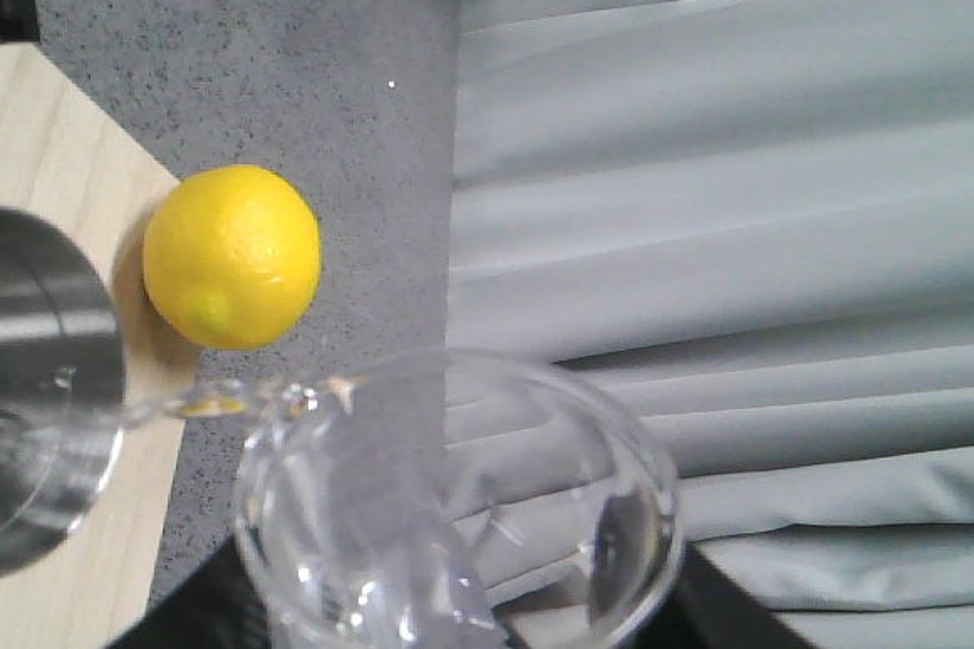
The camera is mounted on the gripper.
camera range to the lemon at [232, 240] (millimetres) ... 290
the lemon at [232, 240] - width (millimetres) ... 64
